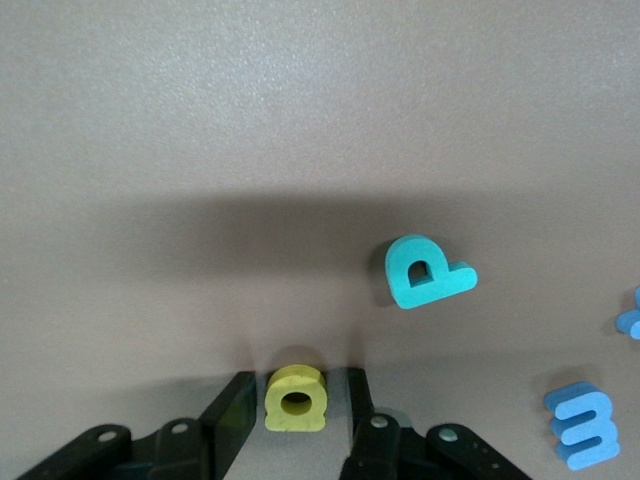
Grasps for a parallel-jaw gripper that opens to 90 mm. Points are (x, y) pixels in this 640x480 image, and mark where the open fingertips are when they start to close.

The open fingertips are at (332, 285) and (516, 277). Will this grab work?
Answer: Yes

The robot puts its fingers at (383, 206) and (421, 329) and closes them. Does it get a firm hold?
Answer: Yes

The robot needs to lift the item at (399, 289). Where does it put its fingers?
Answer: [[372, 320], [461, 221]]

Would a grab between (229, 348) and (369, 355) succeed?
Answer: No

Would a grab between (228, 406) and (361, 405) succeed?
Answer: Yes

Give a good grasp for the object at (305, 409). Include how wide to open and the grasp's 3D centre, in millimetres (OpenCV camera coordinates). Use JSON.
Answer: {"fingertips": [[239, 396], [352, 395]], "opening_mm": 44, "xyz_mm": [-10, 60, 153]}

